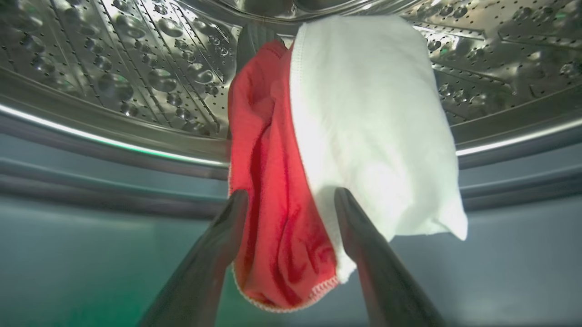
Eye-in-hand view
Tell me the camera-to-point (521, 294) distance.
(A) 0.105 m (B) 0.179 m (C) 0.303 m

(B)

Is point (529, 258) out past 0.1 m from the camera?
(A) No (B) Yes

(B)

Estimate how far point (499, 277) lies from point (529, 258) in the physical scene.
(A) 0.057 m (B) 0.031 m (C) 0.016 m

(B)

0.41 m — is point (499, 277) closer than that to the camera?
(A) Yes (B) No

(A)

